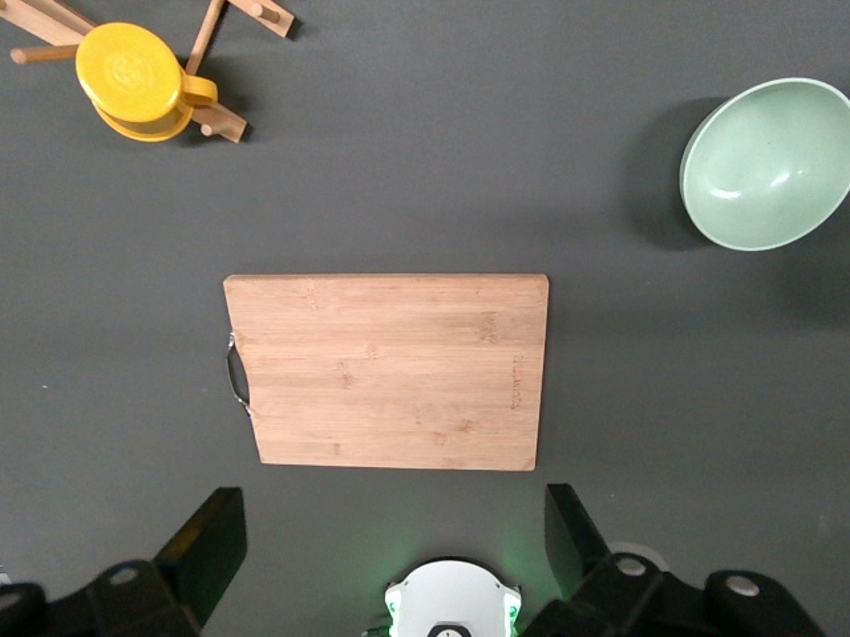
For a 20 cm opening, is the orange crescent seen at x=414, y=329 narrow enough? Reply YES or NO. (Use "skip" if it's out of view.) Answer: skip
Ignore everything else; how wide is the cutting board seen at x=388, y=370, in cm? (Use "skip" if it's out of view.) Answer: 32.7 cm.
